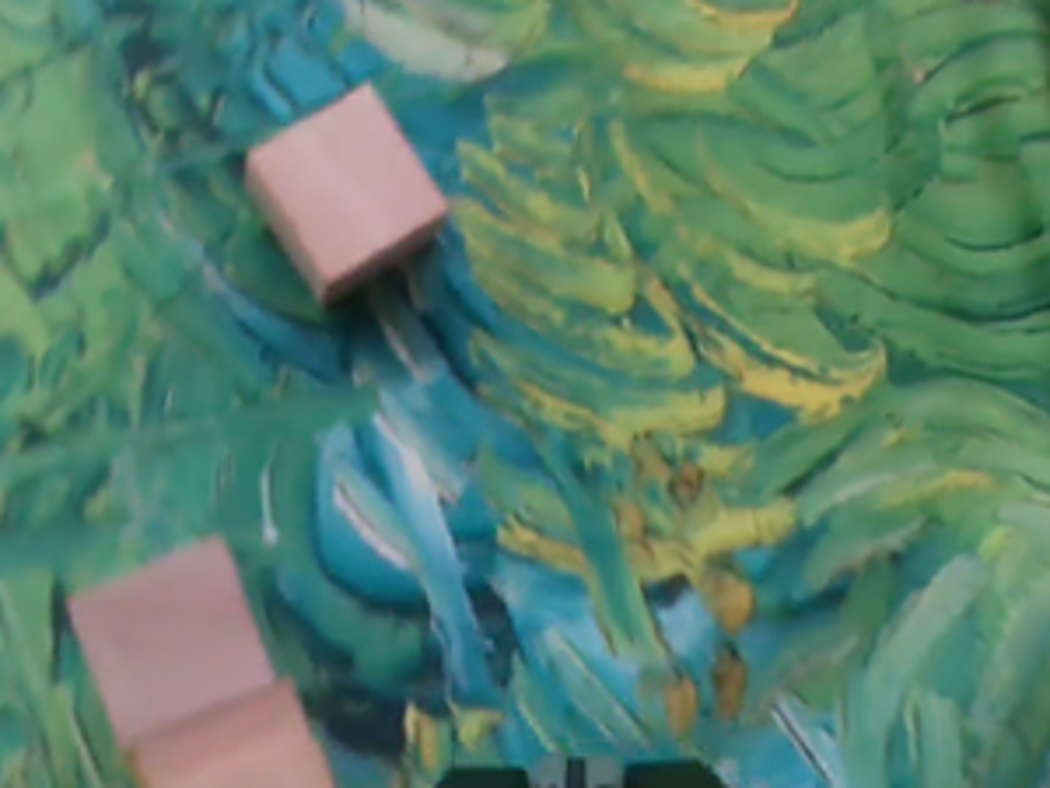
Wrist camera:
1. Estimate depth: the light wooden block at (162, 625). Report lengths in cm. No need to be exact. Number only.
30
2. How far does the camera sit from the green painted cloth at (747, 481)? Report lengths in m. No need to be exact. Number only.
0.35
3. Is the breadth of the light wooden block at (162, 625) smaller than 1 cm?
no
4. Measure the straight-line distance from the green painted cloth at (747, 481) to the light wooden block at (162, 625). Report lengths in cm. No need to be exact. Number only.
13
